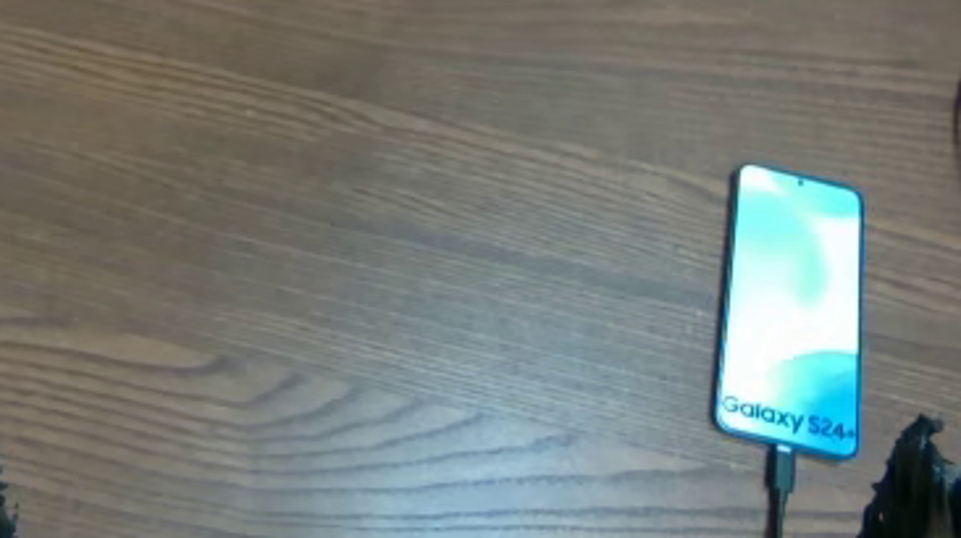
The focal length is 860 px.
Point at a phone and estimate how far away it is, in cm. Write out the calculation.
Pixel: (791, 310)
Edge pixels: (723, 307), (860, 316)
Size in pixels = √((860 - 723)² + (316 - 307)²) = 137 px
Actual size ≈ 7.6 cm
Depth = focal length × actual size / size in pixels = 860 × 7.6 / 137 = 47.7 cm
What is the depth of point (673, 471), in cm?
42.7
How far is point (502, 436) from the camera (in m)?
0.43
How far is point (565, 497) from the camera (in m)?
0.42
